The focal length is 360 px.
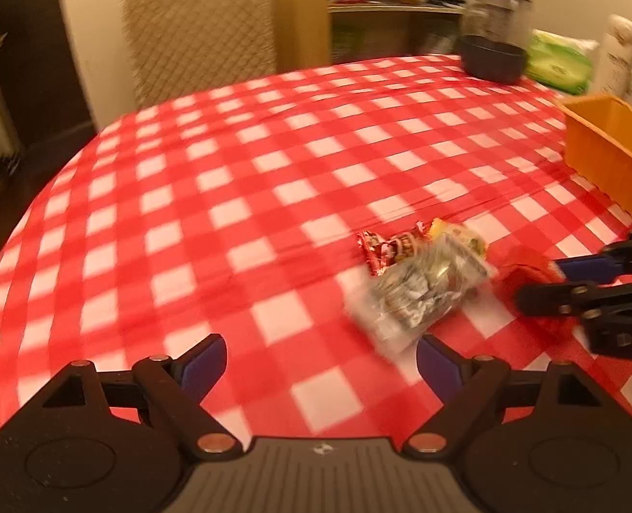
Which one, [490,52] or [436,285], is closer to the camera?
[436,285]

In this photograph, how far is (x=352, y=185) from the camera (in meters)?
0.29

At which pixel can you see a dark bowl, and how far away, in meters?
[491,59], 0.461 meters

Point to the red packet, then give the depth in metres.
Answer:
(522, 270), 0.179 metres

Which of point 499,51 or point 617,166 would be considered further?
point 499,51

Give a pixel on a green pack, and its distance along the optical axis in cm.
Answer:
(559, 62), 48.5 cm

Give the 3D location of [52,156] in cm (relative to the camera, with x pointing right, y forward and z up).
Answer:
(-189.8, 201.5, 70.8)

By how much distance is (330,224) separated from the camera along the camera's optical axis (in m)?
0.26

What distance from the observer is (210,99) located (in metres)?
0.45

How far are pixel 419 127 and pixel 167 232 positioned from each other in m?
0.28

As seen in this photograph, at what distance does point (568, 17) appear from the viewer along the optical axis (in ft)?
2.77

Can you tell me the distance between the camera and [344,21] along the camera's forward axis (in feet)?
3.80

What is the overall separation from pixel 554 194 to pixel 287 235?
24.6cm

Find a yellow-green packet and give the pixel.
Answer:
[460, 235]

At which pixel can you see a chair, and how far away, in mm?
[200,33], 849 mm

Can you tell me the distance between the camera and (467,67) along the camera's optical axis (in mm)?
504

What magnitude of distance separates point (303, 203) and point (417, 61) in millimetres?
444

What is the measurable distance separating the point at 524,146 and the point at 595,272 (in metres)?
0.23

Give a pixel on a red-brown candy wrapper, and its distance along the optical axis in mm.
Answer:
(388, 248), 215 mm

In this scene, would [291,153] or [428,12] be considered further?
[428,12]

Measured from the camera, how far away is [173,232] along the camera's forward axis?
25.9 centimetres

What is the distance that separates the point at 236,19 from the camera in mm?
866

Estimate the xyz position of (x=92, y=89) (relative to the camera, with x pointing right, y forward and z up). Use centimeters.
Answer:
(-78.0, 97.9, 57.5)
